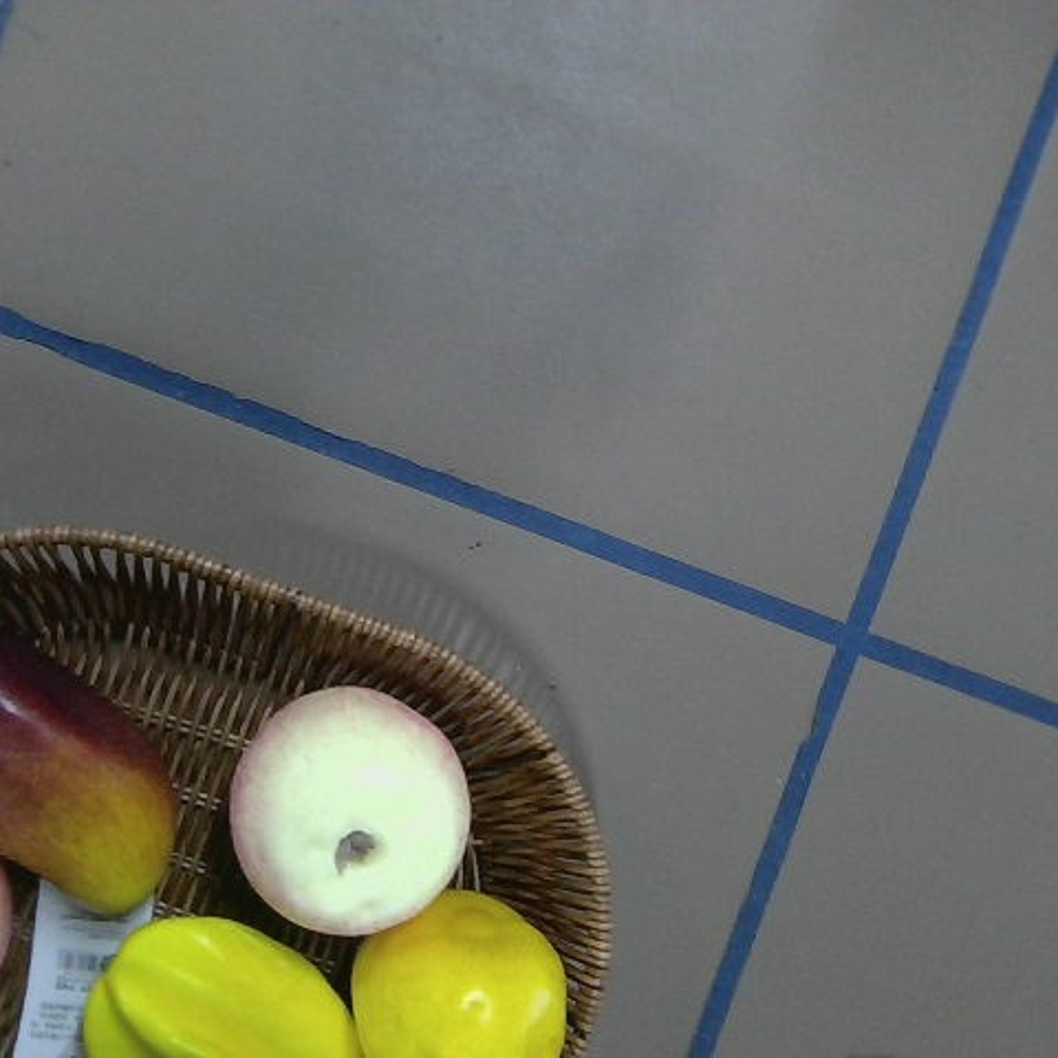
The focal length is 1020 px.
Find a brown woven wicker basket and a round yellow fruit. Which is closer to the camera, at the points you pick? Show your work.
Brown woven wicker basket: pixel (199, 644), depth ≈ 38.1 cm
Round yellow fruit: pixel (463, 979), depth ≈ 32.4 cm
Compare the depths: 32.4 < 38.1
Answer: round yellow fruit
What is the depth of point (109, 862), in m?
0.336
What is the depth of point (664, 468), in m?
0.410
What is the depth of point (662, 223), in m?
0.410
